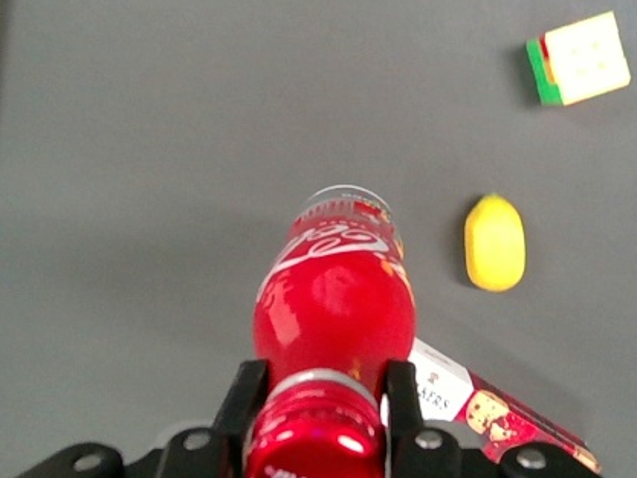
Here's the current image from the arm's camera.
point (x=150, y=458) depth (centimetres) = 11
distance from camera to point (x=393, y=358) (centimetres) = 16
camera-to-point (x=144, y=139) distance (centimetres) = 53
